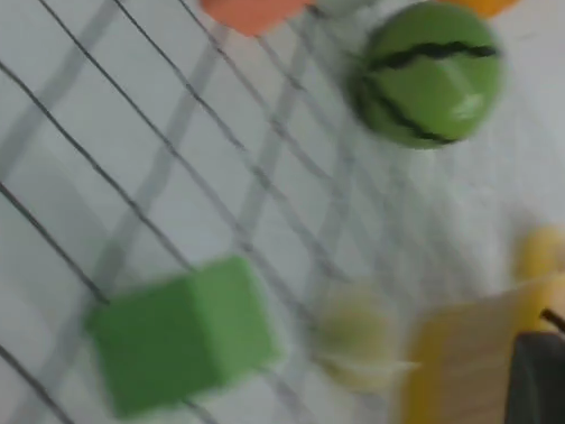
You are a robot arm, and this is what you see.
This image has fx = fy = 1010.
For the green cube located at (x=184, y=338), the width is 31 millimeters.
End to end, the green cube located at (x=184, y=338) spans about 47 millimeters.
